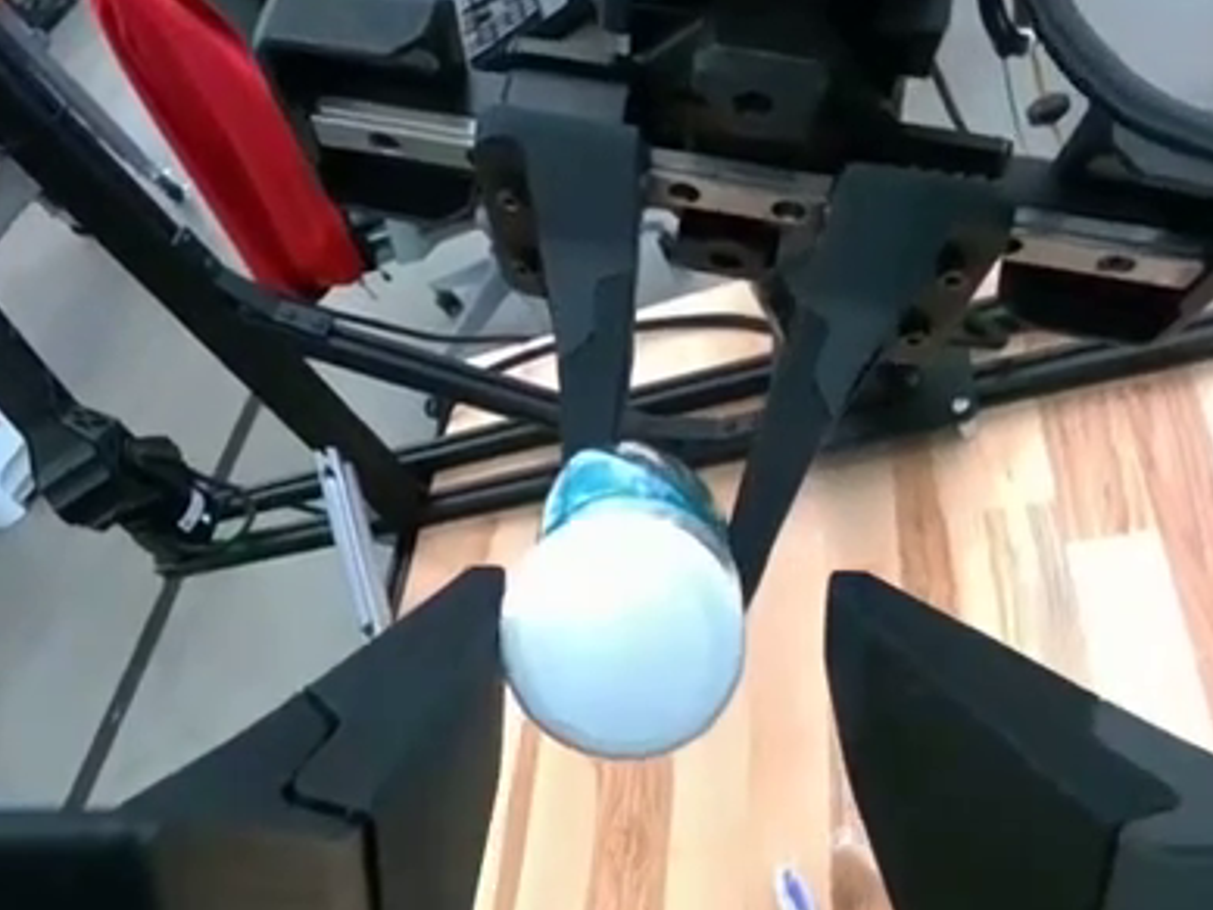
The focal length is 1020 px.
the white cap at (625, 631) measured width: 0.022 m
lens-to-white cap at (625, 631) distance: 0.091 m
